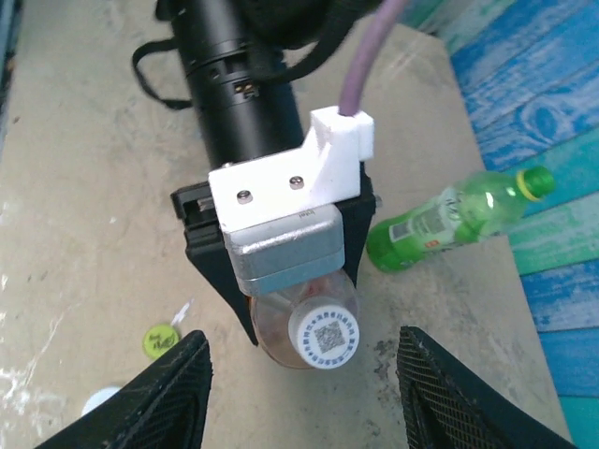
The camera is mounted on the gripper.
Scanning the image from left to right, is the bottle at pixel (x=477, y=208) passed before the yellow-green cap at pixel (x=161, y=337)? No.
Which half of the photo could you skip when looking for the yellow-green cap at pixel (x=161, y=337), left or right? Right.
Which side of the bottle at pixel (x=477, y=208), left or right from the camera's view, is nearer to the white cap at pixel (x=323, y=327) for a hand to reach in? Left.
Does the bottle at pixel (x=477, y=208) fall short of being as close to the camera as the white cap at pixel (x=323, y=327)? Yes.
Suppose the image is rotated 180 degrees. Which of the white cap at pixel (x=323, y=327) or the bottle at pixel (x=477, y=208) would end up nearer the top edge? The white cap.
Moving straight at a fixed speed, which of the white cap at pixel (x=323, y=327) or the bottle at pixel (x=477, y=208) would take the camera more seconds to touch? The bottle.
